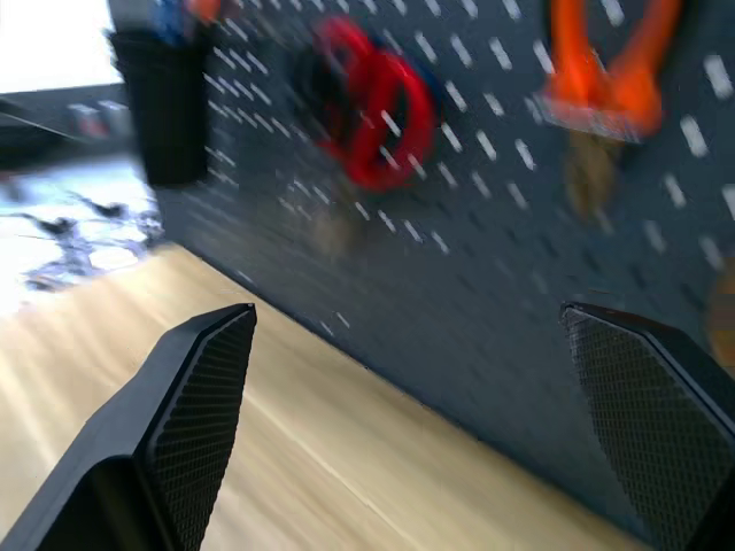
Q1. Check which of the spot at pixel (179, 366) and the spot at pixel (520, 124) is farther from the camera. Tell me briefly.
A1. The spot at pixel (520, 124), I'd say.

Q2. Is the spot at pixel (637, 319) less than 10cm from the camera? Yes or no?
A2. Yes.

Q3. Which one is farther, camera-wise: the spot at pixel (306, 25) or the spot at pixel (320, 193)? Answer in a sentence.
A3. The spot at pixel (320, 193) is further.

Q4. How far away does the spot at pixel (419, 39) sit from the point where this was shot (cm)? Answer in a sentence.
A4. Its depth is about 23.9cm.

Q5. Less than 20cm from the camera: is that where the spot at pixel (275, 524) is? Yes or no?
A5. No.

Q6. Measure how far the spot at pixel (520, 124) and the spot at pixel (179, 366) are from each other. Measure in cm. Tell me briefly.
A6. 20.4cm

